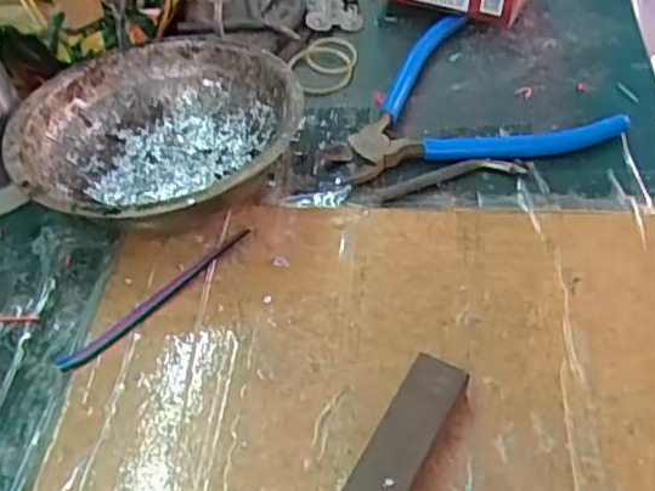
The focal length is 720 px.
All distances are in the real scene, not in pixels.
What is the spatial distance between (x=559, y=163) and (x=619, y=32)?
12.2 cm

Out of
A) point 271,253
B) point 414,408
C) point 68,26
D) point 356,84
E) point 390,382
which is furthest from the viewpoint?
point 356,84

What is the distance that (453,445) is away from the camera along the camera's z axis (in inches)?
9.94

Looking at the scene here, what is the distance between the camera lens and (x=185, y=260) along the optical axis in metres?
0.317

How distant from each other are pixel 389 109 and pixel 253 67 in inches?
2.79

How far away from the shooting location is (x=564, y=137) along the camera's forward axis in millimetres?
343

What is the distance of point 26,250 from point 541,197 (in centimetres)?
23.7

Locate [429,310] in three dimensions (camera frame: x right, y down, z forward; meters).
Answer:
(0.042, 0.027, 0.291)

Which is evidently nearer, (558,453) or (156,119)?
(558,453)

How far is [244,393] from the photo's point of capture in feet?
0.890

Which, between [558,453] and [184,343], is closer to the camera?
[558,453]

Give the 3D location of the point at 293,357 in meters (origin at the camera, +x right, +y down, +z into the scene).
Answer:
(-0.013, 0.044, 0.281)

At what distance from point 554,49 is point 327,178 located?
0.161 metres

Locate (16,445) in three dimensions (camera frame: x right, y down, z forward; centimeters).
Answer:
(-11.4, 7.3, 26.9)

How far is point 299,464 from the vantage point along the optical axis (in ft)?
0.827

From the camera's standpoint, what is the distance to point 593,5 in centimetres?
42.2

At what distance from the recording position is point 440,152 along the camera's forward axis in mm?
346

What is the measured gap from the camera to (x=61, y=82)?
350 millimetres

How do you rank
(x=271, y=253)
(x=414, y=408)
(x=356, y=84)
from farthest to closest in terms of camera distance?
(x=356, y=84)
(x=271, y=253)
(x=414, y=408)

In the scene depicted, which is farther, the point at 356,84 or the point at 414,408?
the point at 356,84

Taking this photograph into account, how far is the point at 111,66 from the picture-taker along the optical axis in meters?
0.363

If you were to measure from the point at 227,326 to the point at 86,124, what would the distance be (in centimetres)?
13.9

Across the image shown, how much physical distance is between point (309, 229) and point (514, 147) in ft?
0.354
